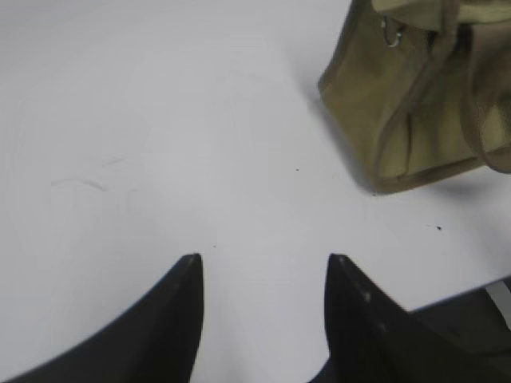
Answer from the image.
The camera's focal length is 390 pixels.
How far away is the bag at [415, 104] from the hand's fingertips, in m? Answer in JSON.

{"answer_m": 0.266}

